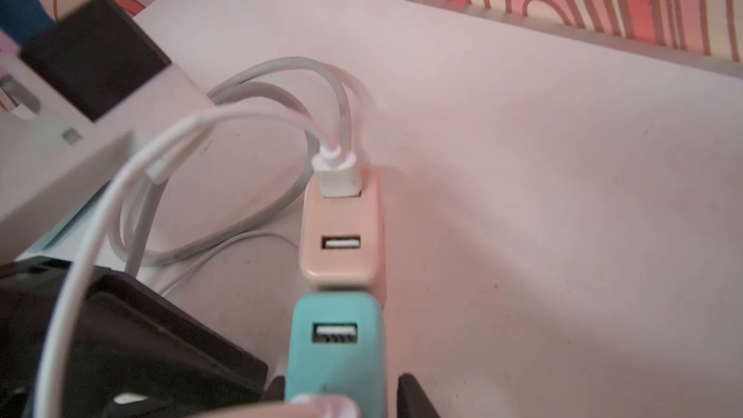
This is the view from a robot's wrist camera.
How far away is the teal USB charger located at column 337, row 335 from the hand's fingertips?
0.9 in
